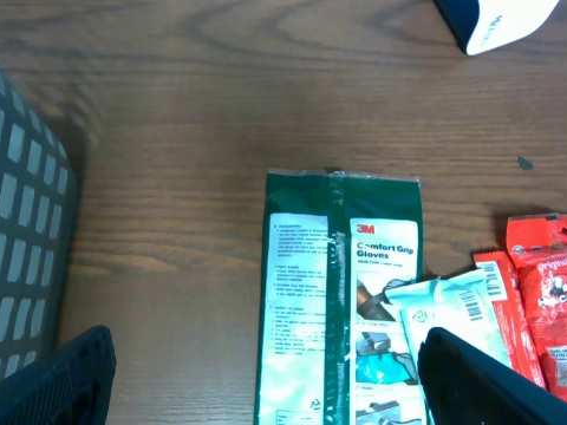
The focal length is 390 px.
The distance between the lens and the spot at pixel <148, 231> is 34cm.
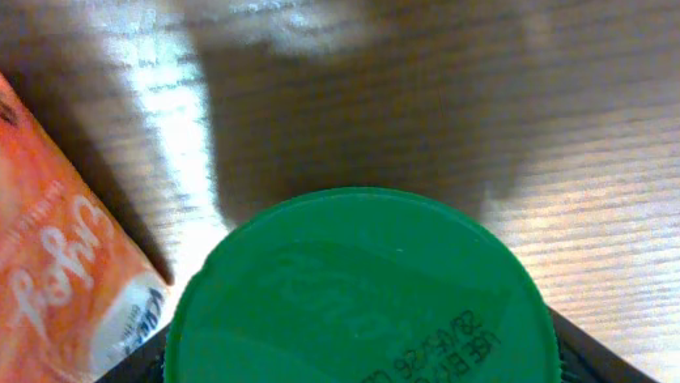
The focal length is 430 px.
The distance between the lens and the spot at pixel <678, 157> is 10cm.
